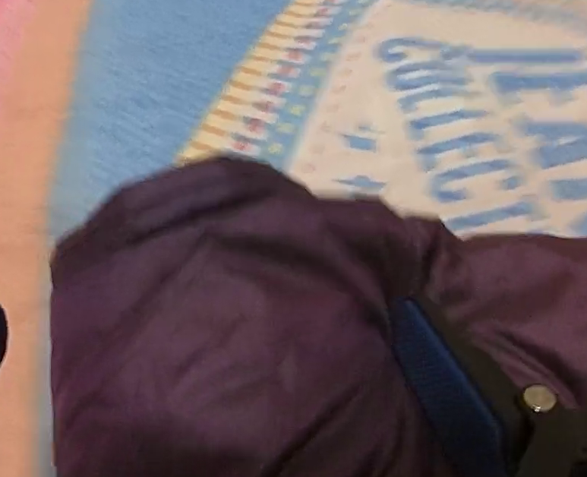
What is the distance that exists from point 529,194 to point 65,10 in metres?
0.32

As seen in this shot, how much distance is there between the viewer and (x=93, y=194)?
211mm

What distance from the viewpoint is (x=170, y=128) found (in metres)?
0.23

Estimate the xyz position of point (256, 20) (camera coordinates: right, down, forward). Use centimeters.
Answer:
(-2.0, -13.7, 27.4)

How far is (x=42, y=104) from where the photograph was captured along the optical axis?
23.4 centimetres

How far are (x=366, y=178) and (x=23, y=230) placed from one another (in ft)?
0.55

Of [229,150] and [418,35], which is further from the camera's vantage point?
[418,35]

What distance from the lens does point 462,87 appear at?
250mm

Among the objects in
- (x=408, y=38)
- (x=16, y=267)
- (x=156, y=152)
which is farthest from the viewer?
(x=408, y=38)

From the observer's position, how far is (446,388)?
9.6cm

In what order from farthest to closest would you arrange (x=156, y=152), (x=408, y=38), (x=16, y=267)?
(x=408, y=38), (x=156, y=152), (x=16, y=267)

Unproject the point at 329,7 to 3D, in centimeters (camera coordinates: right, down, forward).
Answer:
(2.9, -15.0, 28.2)

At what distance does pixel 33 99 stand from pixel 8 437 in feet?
0.63

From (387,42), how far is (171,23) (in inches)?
5.52

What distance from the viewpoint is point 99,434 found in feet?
0.41

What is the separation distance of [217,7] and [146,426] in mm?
261

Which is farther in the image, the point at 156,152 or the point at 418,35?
the point at 418,35

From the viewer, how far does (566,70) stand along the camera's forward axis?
10.27 inches

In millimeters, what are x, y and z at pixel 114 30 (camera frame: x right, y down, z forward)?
(-115, -136, 267)

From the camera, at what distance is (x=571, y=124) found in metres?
0.24

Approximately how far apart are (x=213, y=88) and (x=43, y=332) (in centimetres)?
15.6

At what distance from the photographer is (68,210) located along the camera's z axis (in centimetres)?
20.6

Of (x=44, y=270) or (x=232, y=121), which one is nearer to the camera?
(x=44, y=270)
